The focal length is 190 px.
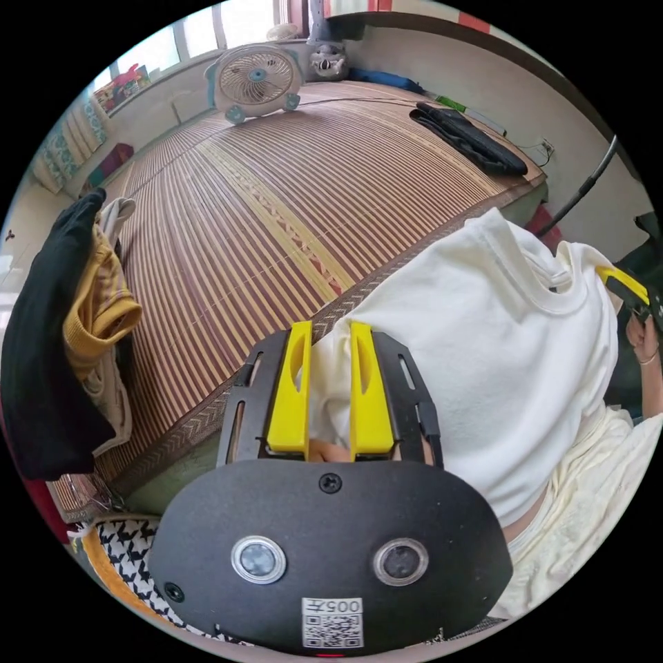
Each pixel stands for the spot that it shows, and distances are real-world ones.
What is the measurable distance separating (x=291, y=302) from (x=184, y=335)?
0.146 meters

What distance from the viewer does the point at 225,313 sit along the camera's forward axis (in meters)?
0.213

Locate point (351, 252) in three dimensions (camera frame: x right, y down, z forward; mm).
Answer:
(23, -109, 240)

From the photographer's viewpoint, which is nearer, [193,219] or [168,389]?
[168,389]

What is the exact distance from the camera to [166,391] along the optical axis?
0.188m

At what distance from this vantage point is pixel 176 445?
17.6 centimetres

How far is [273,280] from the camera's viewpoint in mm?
226

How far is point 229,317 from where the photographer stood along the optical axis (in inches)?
8.34

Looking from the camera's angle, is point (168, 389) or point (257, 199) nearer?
point (168, 389)

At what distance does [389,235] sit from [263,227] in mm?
182

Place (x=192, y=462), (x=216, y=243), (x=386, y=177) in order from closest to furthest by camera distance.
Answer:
1. (x=192, y=462)
2. (x=216, y=243)
3. (x=386, y=177)

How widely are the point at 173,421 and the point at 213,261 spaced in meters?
0.220

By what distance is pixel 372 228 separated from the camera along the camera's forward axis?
25.2 centimetres

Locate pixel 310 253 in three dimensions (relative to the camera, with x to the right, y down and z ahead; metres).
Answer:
(-0.031, -0.107, 0.238)

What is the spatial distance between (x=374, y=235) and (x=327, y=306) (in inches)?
5.04

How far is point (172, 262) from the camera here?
228mm

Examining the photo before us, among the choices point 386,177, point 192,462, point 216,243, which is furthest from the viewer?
point 386,177

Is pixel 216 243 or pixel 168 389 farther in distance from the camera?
pixel 216 243

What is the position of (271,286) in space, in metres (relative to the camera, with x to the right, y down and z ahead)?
(-0.077, -0.059, 0.224)

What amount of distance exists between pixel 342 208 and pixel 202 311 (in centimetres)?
24.6

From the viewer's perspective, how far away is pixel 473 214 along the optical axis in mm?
276

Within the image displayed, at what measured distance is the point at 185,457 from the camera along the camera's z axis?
6.95 inches

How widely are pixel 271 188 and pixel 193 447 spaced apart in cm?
40.5
